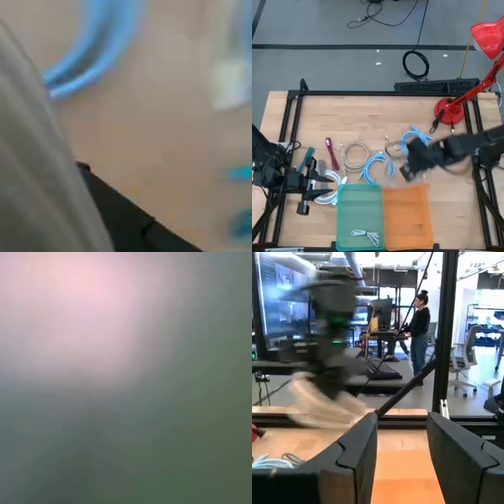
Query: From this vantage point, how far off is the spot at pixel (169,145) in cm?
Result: 28.8
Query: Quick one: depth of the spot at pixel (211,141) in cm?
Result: 28.6
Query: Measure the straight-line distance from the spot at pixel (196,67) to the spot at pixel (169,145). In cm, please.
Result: 5.0
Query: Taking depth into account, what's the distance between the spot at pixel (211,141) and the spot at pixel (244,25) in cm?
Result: 7.1
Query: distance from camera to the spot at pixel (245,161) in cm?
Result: 28.5
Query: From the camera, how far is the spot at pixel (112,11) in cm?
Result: 28.4
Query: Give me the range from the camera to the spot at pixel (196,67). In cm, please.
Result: 28.5
